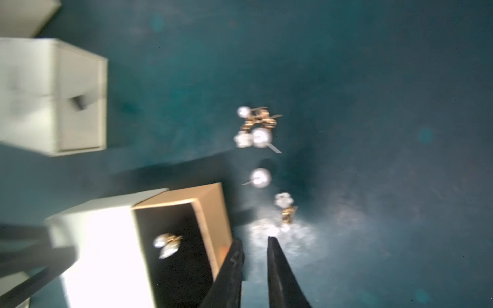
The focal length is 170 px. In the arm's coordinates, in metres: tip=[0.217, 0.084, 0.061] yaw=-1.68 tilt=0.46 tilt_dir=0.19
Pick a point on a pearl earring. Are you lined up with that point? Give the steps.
Pearl earring: at (261, 177)
Spot straight below the gripper: (258, 211)
Gap right in the picture ≈ 0.003 m
Gap up in the picture ≈ 0.029 m
Picture right, in the arm's axes = (cos(yaw), sin(yaw)) = (cos(-1.68), sin(-1.68)) = (-0.109, -0.994)
Picture up, in the arm's axes = (-sin(yaw), cos(yaw)) = (0.994, -0.109)
Move = gap right × picture right + gap up × picture up = 0.003 × (-0.109, -0.994) + 0.029 × (0.994, -0.109) = (0.028, -0.006) m
New position = tip + move = (0.217, 0.084) + (0.028, -0.006) = (0.245, 0.078) m
Length of the move = √(0.028² + (-0.006)²) = 0.029 m
Lined up (within 0.02 m)? 0.029 ≥ 0.02, so no
